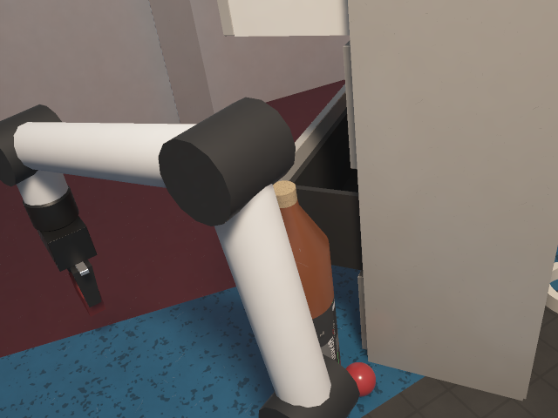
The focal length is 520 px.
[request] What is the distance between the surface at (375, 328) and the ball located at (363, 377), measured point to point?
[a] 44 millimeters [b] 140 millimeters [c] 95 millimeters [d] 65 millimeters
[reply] [d] 65 millimeters
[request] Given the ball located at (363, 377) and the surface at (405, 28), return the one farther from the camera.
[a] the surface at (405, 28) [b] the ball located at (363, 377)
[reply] [b] the ball located at (363, 377)
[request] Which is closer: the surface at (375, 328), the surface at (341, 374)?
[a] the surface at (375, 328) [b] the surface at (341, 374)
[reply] [b] the surface at (341, 374)
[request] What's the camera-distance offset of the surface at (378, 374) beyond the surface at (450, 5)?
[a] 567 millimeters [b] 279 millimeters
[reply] [b] 279 millimeters
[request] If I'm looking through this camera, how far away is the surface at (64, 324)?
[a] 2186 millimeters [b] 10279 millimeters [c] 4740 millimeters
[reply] [a] 2186 millimeters
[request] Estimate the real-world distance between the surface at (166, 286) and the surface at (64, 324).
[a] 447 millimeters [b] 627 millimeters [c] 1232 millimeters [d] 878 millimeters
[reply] [a] 447 millimeters
